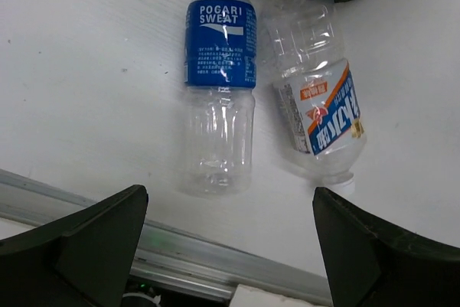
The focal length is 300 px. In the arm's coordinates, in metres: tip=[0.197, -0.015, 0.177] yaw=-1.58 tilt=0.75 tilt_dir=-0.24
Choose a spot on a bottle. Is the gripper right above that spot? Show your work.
Bottle: pixel (222, 20)
Going straight down, the gripper lands at: (203, 151)
Gap right in the image ≈ 0.013 m
Gap up in the image ≈ 0.111 m
Image right, in the arm's axes = (cos(yaw), sin(yaw)) = (cos(-1.58), sin(-1.58)) = (-0.009, -1.000)
Image up, in the arm's axes = (-sin(yaw), cos(yaw)) = (1.000, -0.009)
Move = gap right × image right + gap up × image up = 0.013 × (-0.009, -1.000) + 0.111 × (1.000, -0.009) = (0.111, -0.014) m
New position = tip + move = (0.197, -0.015) + (0.111, -0.014) = (0.308, -0.029) m
Distance to move = √(0.111² + (-0.014)²) = 0.112 m
Lined up (within 0.02 m)? 0.112 ≥ 0.02, so no
